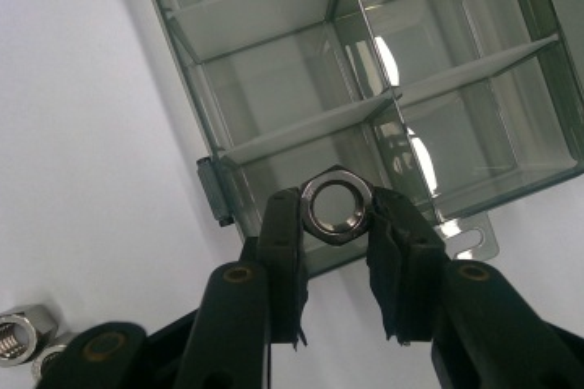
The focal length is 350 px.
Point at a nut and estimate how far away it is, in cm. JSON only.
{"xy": [21, 328], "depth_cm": 14.8}
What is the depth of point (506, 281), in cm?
6.7
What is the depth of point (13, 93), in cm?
14.9
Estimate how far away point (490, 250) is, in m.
0.131
